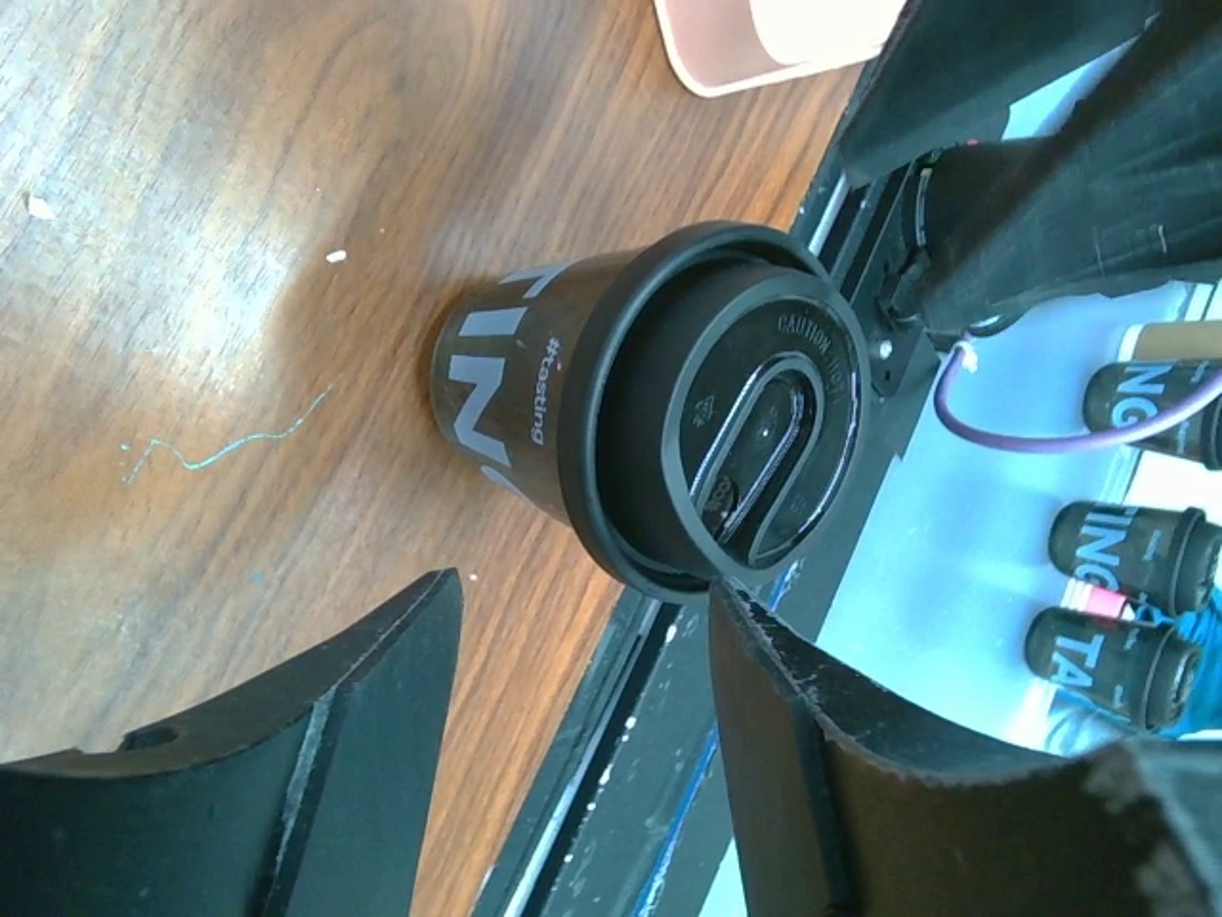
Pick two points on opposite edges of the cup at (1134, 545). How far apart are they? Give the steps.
Physical size ≈ 7.3 cm
Opposite edges: (1131, 596), (1137, 506)
Apparent size = √((1137 − 1131)² + (596 − 506)²) = 90 px
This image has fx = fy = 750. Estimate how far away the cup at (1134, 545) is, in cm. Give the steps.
Depth = focal length × physical size ÷ apparent size = 750 × 7.3 ÷ 90 = 60.8 cm
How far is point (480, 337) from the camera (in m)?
0.19
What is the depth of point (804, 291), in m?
0.16
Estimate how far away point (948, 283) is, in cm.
13.8
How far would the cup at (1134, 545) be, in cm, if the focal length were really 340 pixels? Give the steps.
Depth = focal length × physical size ÷ apparent size = 340 × 7.3 ÷ 90 = 27.6 cm
